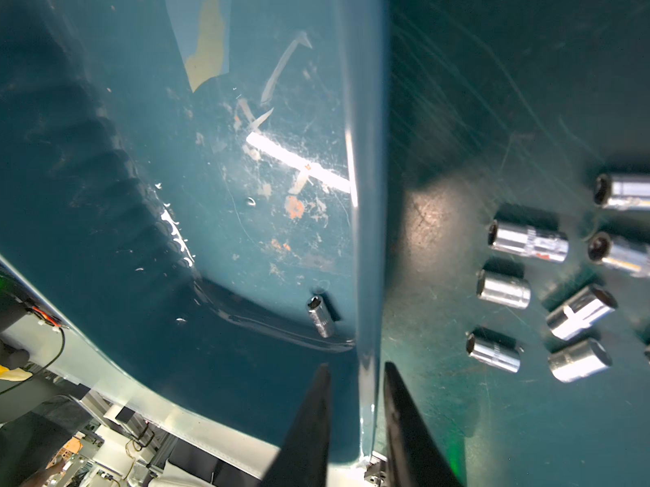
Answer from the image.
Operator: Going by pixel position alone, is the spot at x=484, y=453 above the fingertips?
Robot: No.
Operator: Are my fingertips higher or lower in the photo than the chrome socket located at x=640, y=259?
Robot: The fingertips are lower in the photo.
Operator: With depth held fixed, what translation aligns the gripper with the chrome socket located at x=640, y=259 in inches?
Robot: Slide 4.0 in to the right and 1.5 in up.
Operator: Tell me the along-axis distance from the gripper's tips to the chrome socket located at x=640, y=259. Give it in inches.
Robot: 0.8 in more.
